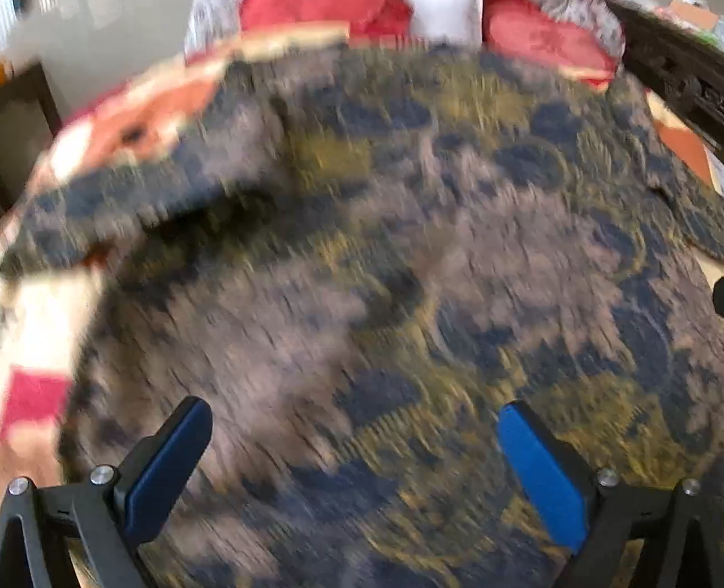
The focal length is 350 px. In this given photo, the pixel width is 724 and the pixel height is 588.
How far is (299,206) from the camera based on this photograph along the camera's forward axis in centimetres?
20.5

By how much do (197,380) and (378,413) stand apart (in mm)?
85

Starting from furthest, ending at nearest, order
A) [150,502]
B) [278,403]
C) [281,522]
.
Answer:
[278,403]
[281,522]
[150,502]

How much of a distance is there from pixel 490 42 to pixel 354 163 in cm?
77.9

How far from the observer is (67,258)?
180 millimetres

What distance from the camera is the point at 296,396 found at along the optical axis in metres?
0.140

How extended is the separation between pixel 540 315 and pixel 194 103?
1.116 feet

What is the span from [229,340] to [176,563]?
109 mm

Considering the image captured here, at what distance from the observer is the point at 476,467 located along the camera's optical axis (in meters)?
0.117

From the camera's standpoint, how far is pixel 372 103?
24.7 cm

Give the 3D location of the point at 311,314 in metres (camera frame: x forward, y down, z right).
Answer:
(0.164, 0.010, -0.024)

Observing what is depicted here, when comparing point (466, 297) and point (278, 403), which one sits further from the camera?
point (466, 297)

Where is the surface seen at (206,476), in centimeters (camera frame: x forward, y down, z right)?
(11.7, 7.5, -6.3)

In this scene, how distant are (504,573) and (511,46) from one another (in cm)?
96.7

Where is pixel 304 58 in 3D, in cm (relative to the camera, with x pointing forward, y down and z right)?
(28.2, -23.3, -5.6)

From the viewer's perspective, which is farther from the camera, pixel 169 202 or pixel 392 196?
pixel 392 196

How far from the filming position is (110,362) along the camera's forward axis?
0.474 ft

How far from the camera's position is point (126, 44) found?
83.3 cm

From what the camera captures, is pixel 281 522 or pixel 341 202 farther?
pixel 341 202

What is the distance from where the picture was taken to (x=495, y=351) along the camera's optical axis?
0.148 m

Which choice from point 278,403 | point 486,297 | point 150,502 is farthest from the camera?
point 486,297

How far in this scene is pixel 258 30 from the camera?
1.908ft

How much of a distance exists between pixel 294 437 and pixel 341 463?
0.85 inches
